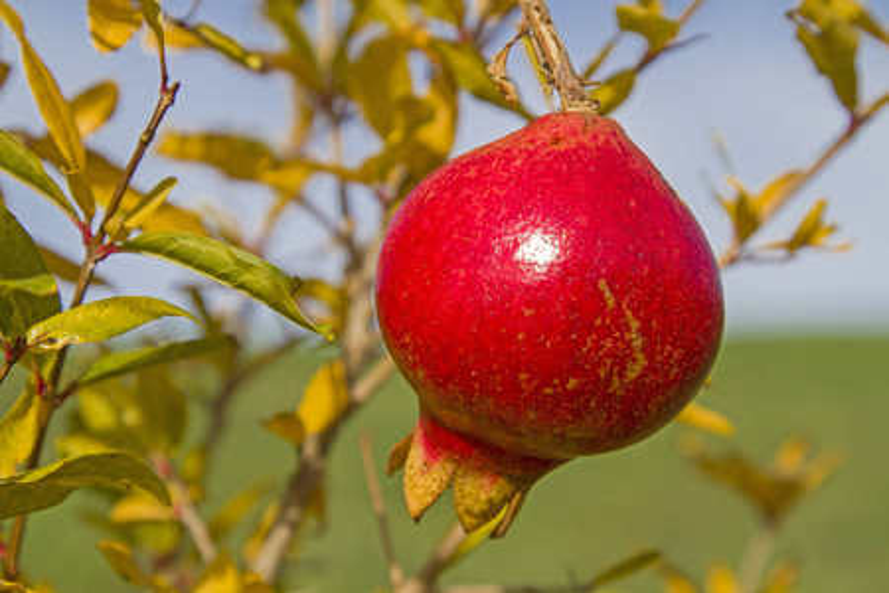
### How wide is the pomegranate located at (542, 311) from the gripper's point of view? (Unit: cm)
Around 7.9 centimeters

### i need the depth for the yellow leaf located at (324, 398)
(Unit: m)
Around 0.517 meters

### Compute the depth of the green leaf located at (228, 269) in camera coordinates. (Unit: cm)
Around 34.3 centimeters

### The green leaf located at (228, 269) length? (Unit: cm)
Around 4.9 centimeters

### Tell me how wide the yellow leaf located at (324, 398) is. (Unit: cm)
Around 1.6 centimeters

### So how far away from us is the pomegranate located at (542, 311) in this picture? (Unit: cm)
Around 33.4 centimeters

